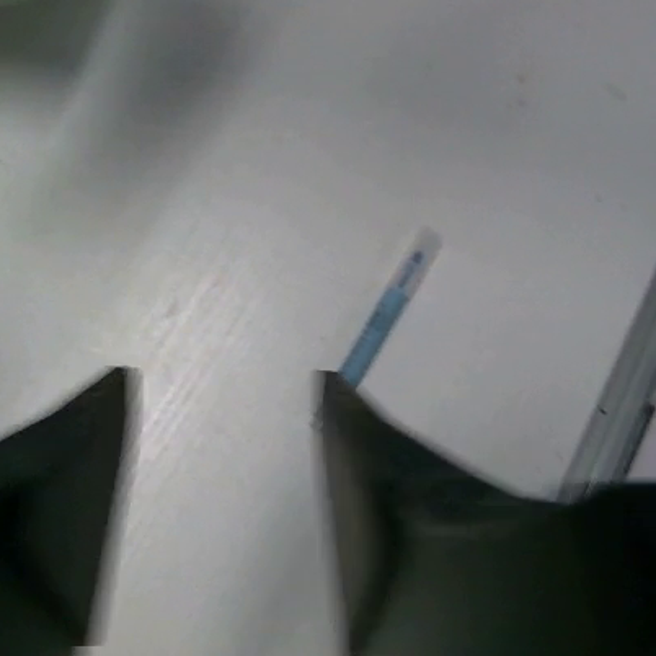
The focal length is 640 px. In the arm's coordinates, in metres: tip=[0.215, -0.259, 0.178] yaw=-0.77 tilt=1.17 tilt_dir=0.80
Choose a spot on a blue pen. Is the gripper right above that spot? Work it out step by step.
Blue pen: pixel (390, 307)
Where the gripper would land: (240, 447)
Gap right in the image: about 0.077 m
Gap up in the image: about 0.070 m
Image right, in the arm's axes = (cos(yaw), sin(yaw)) = (cos(-0.77), sin(-0.77)) = (0.718, -0.696)
Image up, in the arm's axes = (-sin(yaw), cos(yaw)) = (0.696, 0.718)
Move = gap right * image right + gap up * image up = 0.077 * (0.718, -0.696) + 0.070 * (0.696, 0.718) = (0.104, -0.003) m
Goal = tip + move = (0.215, -0.259) + (0.104, -0.003) = (0.319, -0.262) m
Distance to move = sqrt(0.104^2 + (-0.003)^2) = 0.104 m
Lined up (within 0.02 m)? 0.104 >= 0.02, so no
